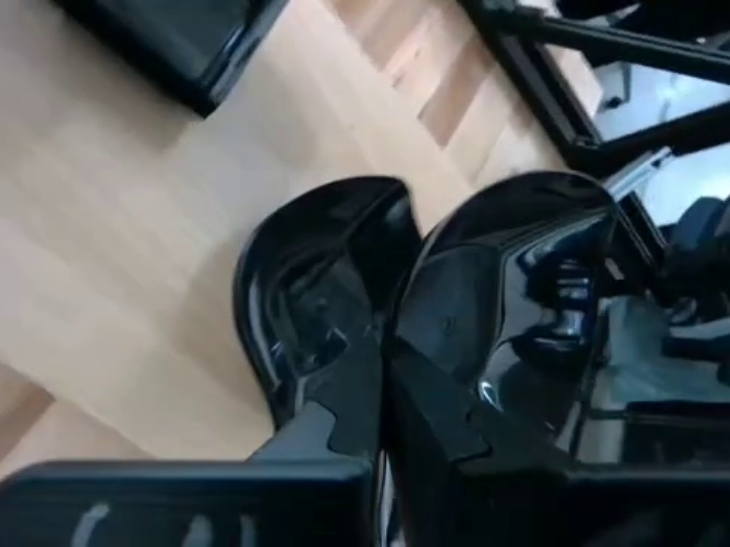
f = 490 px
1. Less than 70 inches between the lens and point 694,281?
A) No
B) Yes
B
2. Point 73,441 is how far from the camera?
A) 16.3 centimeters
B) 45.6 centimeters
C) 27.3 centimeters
C
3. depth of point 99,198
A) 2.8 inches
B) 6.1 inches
B
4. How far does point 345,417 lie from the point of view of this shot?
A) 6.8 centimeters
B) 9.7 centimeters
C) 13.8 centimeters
A
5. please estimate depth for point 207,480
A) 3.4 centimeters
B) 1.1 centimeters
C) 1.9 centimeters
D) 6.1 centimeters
A
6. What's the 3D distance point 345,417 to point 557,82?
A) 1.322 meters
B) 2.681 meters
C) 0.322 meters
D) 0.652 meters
D
